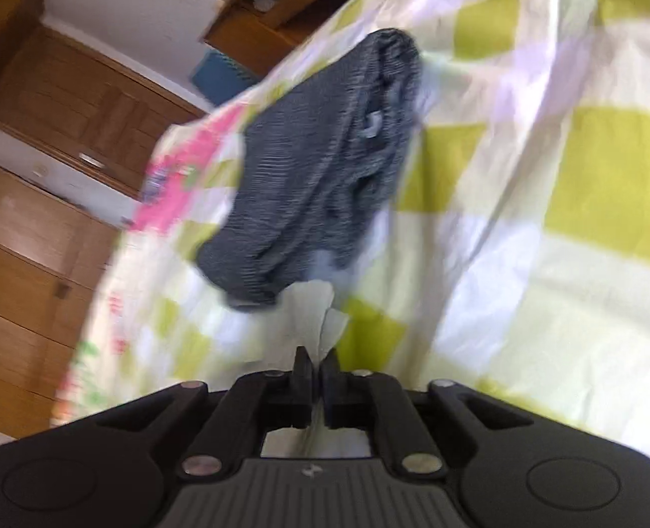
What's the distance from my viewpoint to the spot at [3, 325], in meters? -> 1.68 meters.
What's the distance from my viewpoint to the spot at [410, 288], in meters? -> 0.18 meters.
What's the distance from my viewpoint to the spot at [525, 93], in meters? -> 0.15 meters.
